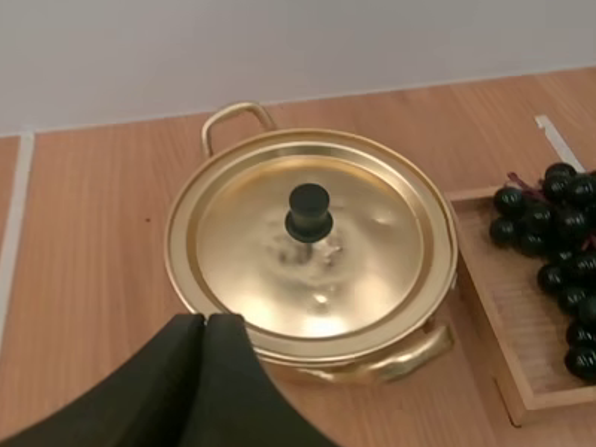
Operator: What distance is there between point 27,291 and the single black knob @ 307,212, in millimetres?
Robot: 223 millimetres
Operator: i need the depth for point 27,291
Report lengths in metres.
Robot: 0.406 metres
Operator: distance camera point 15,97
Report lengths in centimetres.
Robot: 47.3 centimetres
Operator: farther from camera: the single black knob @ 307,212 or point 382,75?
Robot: point 382,75
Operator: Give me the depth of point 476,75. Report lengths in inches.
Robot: 21.3 inches
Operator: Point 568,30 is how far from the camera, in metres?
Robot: 0.518 metres
